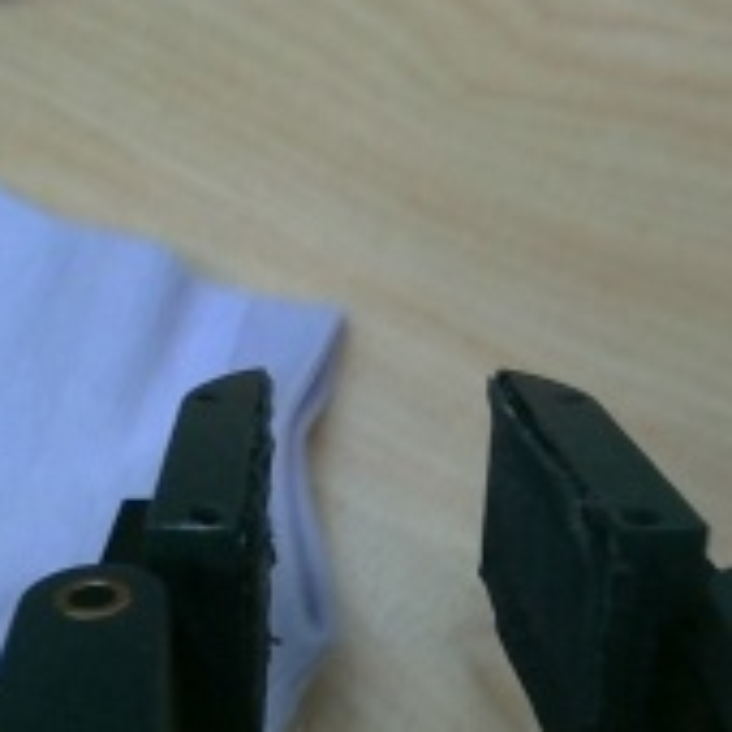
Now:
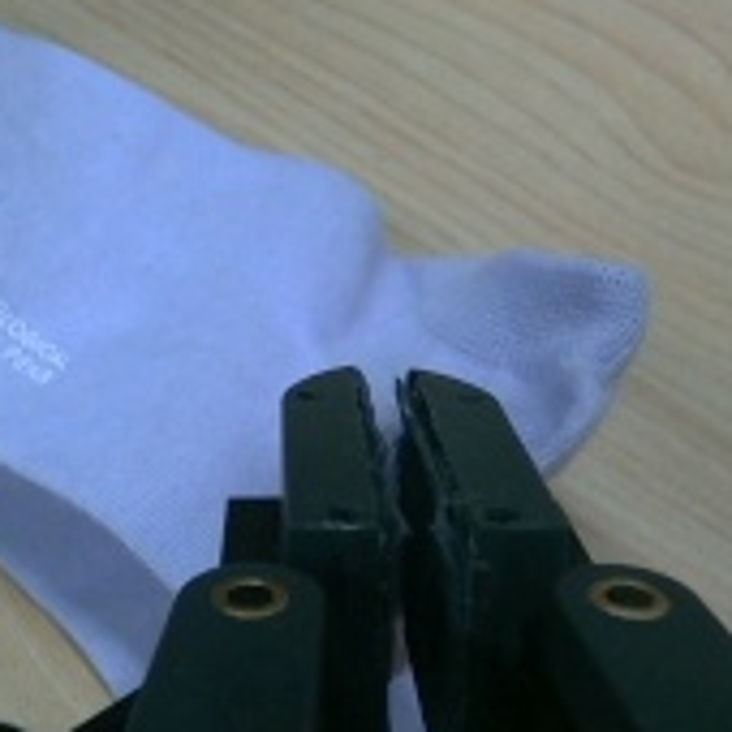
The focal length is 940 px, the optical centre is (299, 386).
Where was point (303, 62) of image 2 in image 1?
[87, 18]
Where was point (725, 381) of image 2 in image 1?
[520, 304]
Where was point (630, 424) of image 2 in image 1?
[426, 358]
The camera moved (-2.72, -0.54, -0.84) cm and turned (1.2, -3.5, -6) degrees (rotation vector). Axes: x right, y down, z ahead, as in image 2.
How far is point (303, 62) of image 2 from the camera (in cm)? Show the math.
Match in image 1: (87, 18)
Lens distortion: small
Without the rotation = (87, 18) rotated by (-1.2, 3.5, 6) degrees = (186, 27)
Parallax in x = 186 - 303 = -117 px
Pixels from centre = 186 - 299 = -113 px
Depth = (focal length × move right - pixels from centre × move ahead) / parallax = (940 × (-2.72) - (-113) × (-0.84)) / (-117) = (-2556.8 - 94.92) / (-117) = -2651.72 / (-117) = 22.7 cm
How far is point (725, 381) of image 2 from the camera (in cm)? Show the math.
Match in image 1: (520, 304)
Lens distortion: small
Without the rotation = (520, 304) rotated by (-1.2, 3.5, 6) degrees = (588, 349)
Parallax in x = 588 - 725 = -137 px
Pixels from centre = 588 - 299 = 289 px
Depth = (focal length × move right - pixels from centre × move ahead) / parallax = (940 × (-2.72) - 289 × (-0.84)) / (-137) = (-2556.8 - (-242.76)) / (-137) = -2314.04 / (-137) = 16.9 cm
